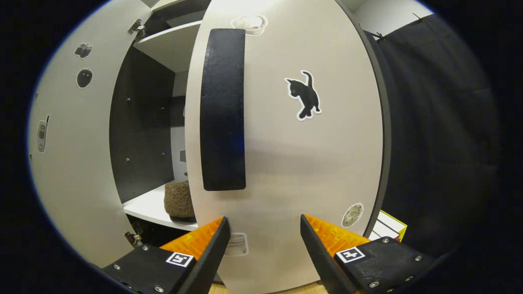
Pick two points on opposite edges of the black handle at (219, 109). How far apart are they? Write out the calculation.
Actual span ≈ 3.4 cm
Opposite edges: (200, 109), (243, 109)
Span in the image = 243 − 200 = 43 px
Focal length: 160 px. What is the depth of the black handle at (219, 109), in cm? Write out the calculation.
Depth = focal length × actual span ÷ span in the image = 160 × 3.4 ÷ 43 = 12.7 cm
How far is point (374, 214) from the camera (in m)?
0.17
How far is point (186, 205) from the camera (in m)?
0.22
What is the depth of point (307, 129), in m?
0.15
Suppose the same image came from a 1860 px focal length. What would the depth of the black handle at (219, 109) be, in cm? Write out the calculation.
Depth = focal length × actual span ÷ span in the image = 1860 × 3.4 ÷ 43 = 147.1 cm
